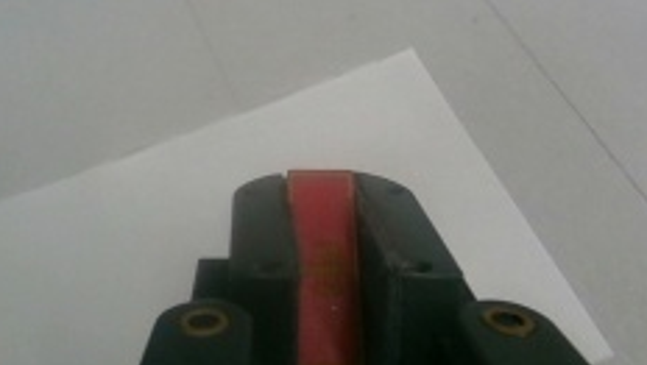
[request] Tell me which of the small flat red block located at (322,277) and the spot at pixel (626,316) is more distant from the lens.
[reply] the spot at pixel (626,316)
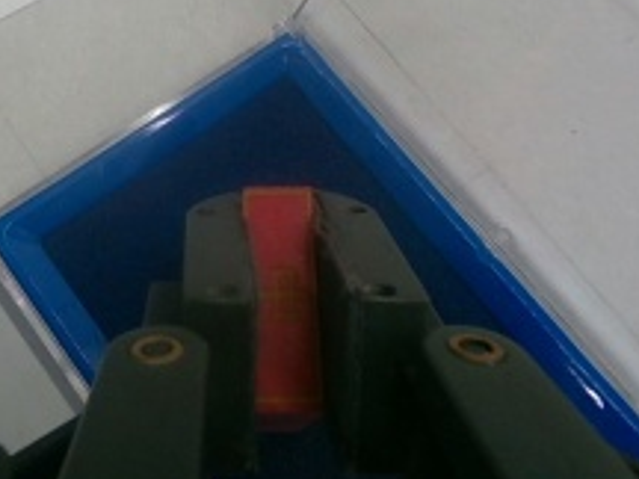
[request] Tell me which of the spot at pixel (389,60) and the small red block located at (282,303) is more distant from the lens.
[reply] the spot at pixel (389,60)
